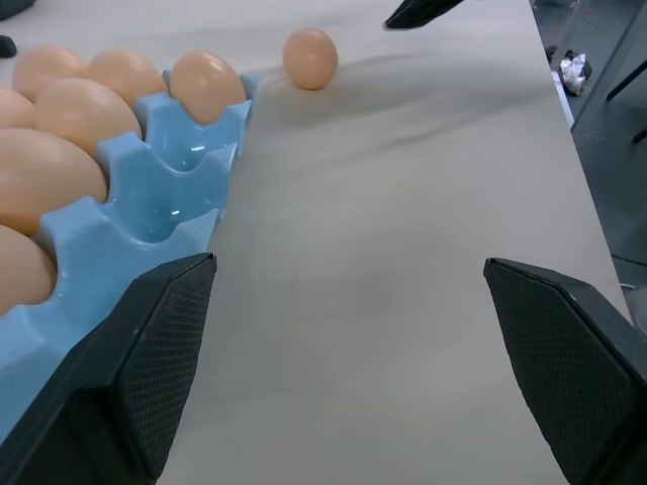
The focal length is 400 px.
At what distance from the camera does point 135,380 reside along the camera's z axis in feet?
0.196

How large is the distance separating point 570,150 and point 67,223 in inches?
11.27

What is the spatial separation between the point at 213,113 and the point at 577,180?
0.220 meters

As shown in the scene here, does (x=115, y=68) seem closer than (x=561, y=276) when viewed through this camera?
No

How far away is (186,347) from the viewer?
0.079m

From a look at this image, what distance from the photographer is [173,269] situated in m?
0.084

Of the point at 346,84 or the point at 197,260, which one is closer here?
the point at 197,260

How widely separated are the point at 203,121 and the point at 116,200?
8.5 cm

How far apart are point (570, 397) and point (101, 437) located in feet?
0.246

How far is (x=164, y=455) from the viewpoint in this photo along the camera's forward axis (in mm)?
69

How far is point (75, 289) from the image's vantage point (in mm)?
131

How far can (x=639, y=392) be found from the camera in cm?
5.6

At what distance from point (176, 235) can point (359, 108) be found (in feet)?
0.599

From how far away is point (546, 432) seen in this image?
7.5cm

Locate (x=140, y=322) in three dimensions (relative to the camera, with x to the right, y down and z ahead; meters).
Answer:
(-0.030, 0.013, 0.064)

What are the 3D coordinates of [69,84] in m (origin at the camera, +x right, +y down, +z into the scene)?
(-0.116, -0.073, 0.179)

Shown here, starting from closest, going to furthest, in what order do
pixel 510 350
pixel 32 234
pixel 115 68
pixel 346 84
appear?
pixel 510 350 → pixel 32 234 → pixel 115 68 → pixel 346 84

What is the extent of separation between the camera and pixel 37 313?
0.381ft

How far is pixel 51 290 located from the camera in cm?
13.7

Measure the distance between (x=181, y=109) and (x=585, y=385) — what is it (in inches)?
8.75

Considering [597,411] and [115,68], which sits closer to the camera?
[597,411]

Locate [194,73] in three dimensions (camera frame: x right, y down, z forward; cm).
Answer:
(-7.1, -9.5, 22.0)

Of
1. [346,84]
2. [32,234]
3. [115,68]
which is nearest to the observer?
[32,234]
